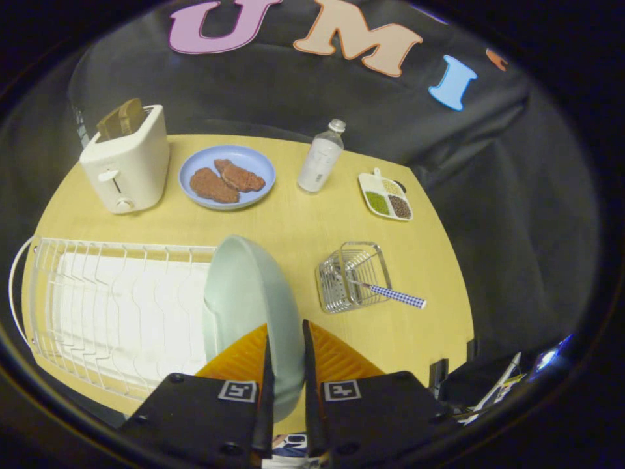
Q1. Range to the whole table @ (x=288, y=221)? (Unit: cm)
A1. It's roughly 42.2 cm from the lens.

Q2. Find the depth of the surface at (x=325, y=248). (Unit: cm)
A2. I'd estimate 41.5 cm.

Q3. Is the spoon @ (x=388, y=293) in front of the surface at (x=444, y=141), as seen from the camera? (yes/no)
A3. Yes.

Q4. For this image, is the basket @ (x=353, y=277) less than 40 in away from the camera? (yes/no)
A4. Yes.

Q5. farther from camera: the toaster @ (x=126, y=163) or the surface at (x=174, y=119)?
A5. That's the surface at (x=174, y=119).

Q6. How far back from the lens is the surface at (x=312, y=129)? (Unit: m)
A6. Its depth is about 0.661 m.

